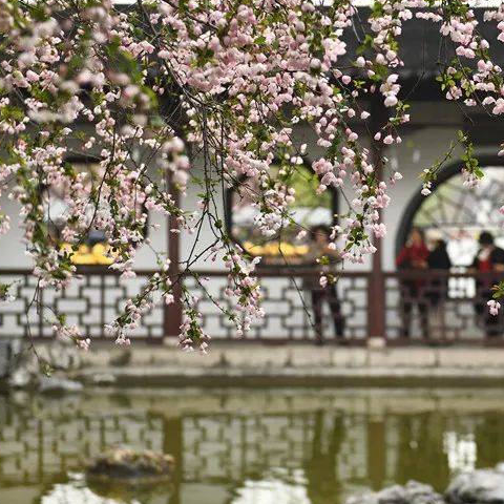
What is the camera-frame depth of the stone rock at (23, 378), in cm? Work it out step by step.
Edges: (8, 379), (34, 379)
True span across the line of sight ≈ 29.3 cm
Span in the image = 34 − 8 = 26 px
Focal length ≈ 1480 px
Distance = focal length × true span / span in the image = 1480 × 29.3 / 26 = 1667.8 cm
